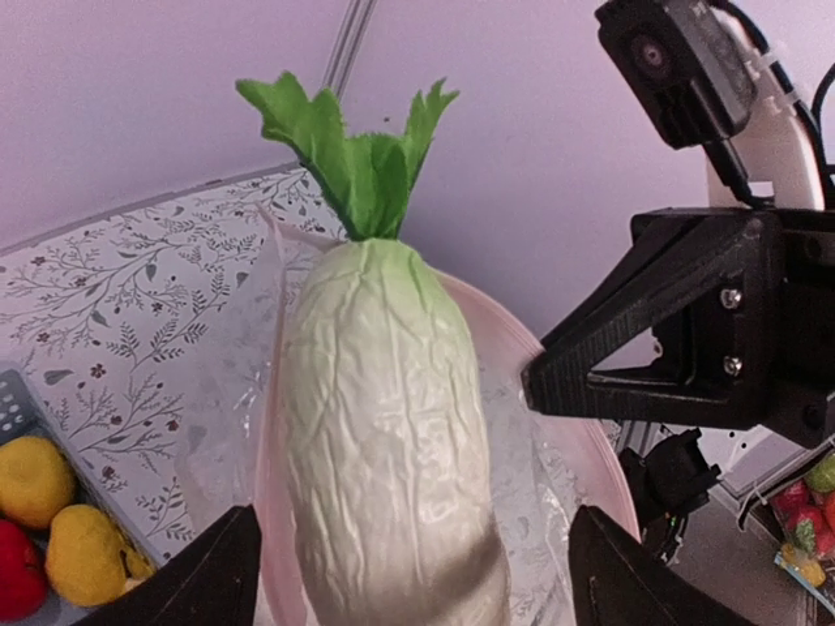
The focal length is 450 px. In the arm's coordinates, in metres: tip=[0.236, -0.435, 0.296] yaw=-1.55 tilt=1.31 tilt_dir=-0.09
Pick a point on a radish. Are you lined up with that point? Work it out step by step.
Radish: pixel (393, 432)
Spot straight below the gripper: (414, 532)
Gap right in the picture: about -0.013 m
Gap up in the picture: about 0.013 m
Picture right, in the arm's axes = (cos(yaw), sin(yaw)) = (cos(-1.55), sin(-1.55)) = (0.021, -1.000)
Picture up, in the arm's axes = (-sin(yaw), cos(yaw)) = (1.000, 0.021)
Move = gap right * picture right + gap up * picture up = -0.013 * (0.021, -1.000) + 0.013 * (1.000, 0.021) = (0.013, 0.013) m
New position = tip + move = (0.236, -0.435) + (0.013, 0.013) = (0.249, -0.422) m
Length of the move = sqrt(0.013^2 + 0.013^2) = 0.018 m
Lined up (within 0.02 m)? 0.018 < 0.02, so yes
